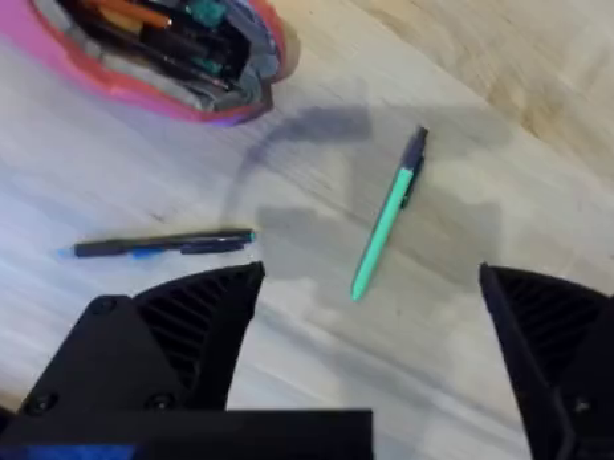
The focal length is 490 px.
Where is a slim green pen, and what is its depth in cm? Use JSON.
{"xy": [385, 219], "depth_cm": 37.9}
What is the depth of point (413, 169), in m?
0.373
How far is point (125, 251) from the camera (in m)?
0.361
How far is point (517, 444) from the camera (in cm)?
44.9
